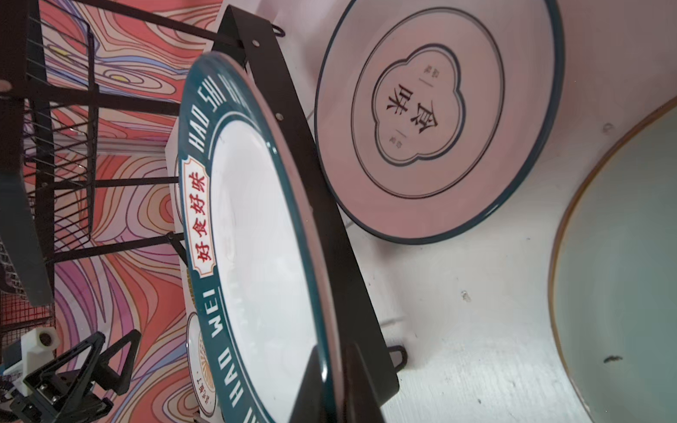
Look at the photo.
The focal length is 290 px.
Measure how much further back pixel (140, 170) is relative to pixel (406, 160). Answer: approx. 24.9 inches
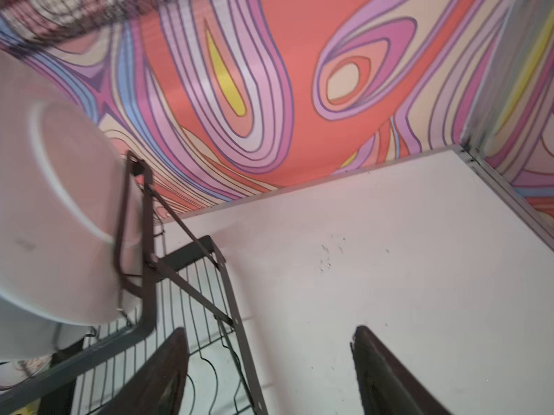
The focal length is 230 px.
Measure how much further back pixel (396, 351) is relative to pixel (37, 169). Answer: approx. 7.3 inches
